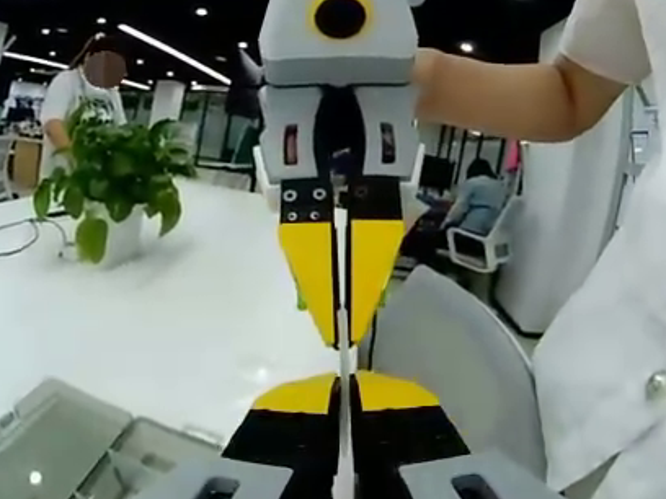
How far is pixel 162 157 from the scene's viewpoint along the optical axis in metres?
0.59

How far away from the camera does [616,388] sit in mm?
100

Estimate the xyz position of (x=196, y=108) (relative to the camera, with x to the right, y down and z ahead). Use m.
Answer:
(-2.081, -2.095, 4.603)

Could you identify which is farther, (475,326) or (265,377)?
(265,377)

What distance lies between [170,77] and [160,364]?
18.701 ft

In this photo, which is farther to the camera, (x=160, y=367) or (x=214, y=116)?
(x=214, y=116)

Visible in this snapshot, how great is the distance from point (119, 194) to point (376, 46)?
1.937ft

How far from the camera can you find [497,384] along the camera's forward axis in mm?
258

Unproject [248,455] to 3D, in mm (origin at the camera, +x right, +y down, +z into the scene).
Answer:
(-19, 46, 65)

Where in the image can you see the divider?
[343, 364]

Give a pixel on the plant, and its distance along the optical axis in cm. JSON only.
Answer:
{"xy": [115, 175], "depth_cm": 53.2}

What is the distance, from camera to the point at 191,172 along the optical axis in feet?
2.18

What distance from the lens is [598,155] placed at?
58.64 inches

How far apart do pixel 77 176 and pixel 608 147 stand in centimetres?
223.4

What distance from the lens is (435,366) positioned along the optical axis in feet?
1.15

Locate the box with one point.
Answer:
[82, 459]

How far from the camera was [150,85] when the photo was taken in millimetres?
4489

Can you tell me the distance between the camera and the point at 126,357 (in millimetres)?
365

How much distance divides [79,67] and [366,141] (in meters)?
1.70

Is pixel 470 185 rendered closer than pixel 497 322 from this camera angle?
No
